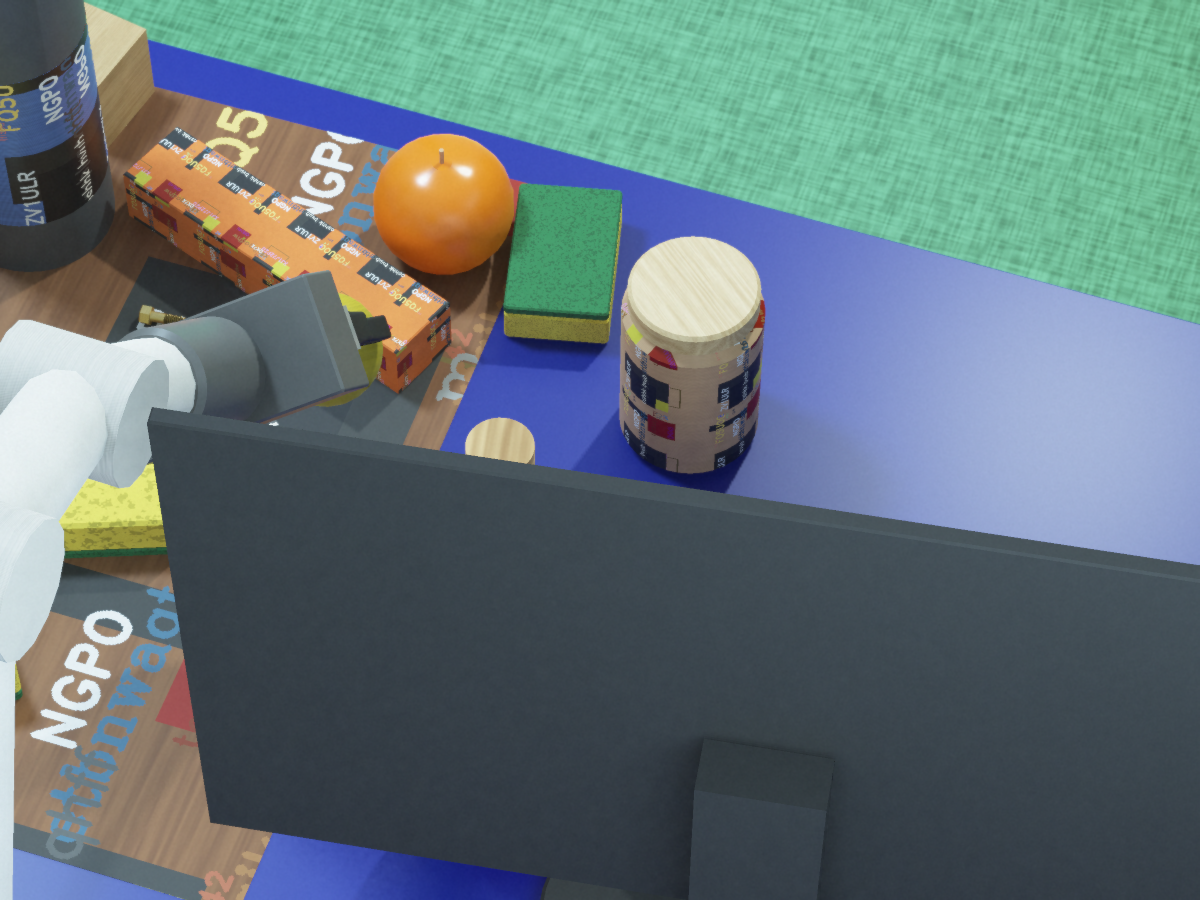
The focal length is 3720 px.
Depth to the box at x=279, y=245, please. 2.01m.
Depth to the sponge at x=563, y=263, please. 2.01m.
Depth to the bolt at x=155, y=316, please. 2.02m.
Depth to the jar at x=691, y=355, please. 1.88m.
Depth to the point at x=621, y=629, please. 1.49m.
Depth to the point at x=1186, y=556, please. 1.94m.
From the viewpoint of this shot, is the point at x=30, y=193 under 3m away? Yep.
ok so the point at x=870, y=519 and the point at x=376, y=15, which one is further away from the camera in this shot The point at x=376, y=15.
